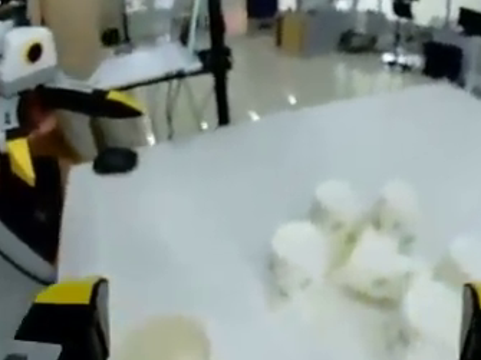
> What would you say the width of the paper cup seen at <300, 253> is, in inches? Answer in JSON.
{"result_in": 2.1}
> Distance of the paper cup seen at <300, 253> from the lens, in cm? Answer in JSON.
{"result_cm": 24.8}
